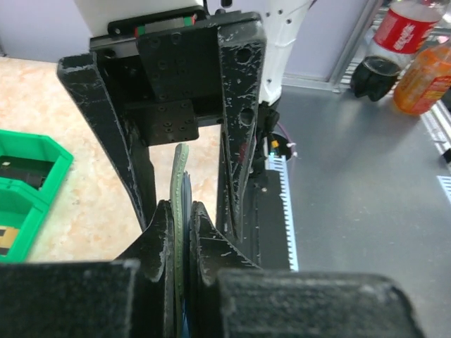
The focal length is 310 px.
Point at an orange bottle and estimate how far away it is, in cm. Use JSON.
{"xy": [433, 73], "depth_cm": 70.9}
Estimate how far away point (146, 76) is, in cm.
17.5
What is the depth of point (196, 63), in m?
0.156
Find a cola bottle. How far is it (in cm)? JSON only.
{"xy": [414, 15], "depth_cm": 65.4}
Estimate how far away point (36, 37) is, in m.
0.896
